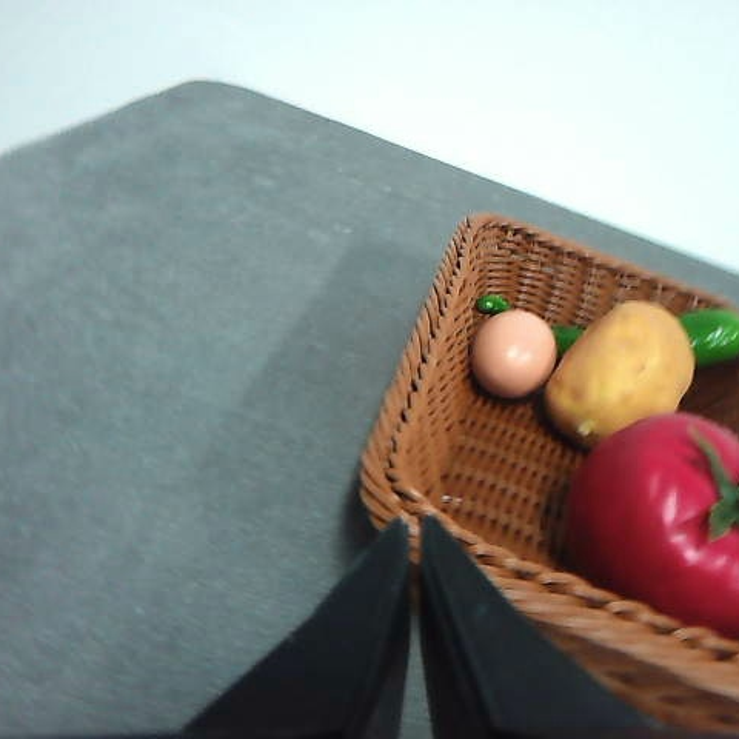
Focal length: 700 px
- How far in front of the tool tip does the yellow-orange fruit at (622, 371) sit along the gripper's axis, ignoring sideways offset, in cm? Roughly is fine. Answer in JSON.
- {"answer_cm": 19}
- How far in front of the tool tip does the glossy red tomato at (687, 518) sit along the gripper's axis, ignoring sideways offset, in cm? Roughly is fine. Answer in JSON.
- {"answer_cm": 10}
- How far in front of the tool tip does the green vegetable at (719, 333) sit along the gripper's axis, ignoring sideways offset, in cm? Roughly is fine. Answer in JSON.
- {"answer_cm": 28}
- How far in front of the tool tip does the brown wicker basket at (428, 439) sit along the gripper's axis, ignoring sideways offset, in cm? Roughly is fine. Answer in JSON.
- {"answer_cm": 15}
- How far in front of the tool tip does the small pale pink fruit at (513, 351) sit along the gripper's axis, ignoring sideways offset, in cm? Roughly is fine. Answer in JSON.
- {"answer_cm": 22}
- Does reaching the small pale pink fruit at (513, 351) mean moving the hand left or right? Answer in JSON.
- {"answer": "right"}
